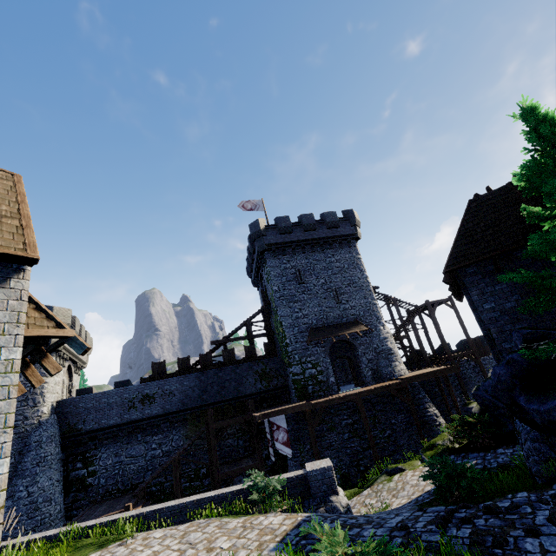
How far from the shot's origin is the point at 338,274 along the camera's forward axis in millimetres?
27438

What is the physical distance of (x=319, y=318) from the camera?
2542 cm

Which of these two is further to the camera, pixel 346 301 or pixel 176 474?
pixel 346 301

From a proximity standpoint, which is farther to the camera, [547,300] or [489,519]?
[547,300]

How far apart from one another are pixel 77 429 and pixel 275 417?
14616mm

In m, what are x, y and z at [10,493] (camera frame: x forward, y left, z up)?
(16.86, 16.20, -13.09)

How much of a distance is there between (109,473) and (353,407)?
61.7 ft

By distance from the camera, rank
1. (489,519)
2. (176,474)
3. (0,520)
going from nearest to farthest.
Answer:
(0,520), (489,519), (176,474)

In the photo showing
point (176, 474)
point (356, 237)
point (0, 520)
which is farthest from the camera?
point (356, 237)

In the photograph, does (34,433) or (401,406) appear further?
(401,406)

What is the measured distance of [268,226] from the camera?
91.7 ft

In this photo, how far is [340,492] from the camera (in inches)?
402

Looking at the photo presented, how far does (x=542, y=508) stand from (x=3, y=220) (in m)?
11.4

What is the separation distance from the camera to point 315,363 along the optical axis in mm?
23828

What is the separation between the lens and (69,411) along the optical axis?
20.7 metres

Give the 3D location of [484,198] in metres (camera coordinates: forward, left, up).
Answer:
(12.34, -9.16, 3.53)

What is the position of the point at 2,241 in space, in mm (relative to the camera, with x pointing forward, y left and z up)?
(4453, 4418, 578)

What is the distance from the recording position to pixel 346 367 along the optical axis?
31766mm

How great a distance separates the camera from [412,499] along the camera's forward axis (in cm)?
1086

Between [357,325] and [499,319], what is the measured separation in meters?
15.3

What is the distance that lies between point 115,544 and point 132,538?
0.63 metres

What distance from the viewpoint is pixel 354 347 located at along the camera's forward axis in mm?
25312

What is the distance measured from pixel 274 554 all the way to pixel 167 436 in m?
19.4
